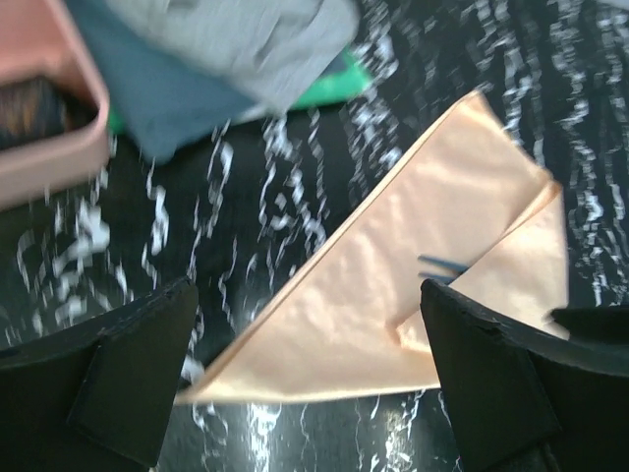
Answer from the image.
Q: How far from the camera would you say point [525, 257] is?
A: 45.8 centimeters
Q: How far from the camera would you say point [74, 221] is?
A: 30.6 centimeters
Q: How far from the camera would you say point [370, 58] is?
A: 43.6 centimeters
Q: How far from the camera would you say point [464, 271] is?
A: 42.5 centimeters
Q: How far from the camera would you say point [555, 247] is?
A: 47.9 centimeters
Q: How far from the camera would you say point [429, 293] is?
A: 14.2 centimeters
